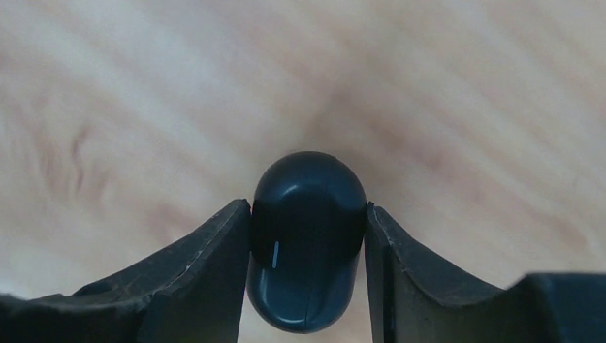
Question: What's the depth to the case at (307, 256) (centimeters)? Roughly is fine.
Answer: Approximately 14 cm.

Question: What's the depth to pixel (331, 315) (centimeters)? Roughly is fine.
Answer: Approximately 14 cm.

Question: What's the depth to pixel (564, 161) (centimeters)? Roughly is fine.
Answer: Approximately 15 cm.

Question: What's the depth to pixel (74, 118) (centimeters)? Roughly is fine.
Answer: Approximately 15 cm.

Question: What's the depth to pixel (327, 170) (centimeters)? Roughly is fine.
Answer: Approximately 13 cm.

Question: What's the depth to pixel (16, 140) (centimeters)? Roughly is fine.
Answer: Approximately 16 cm.

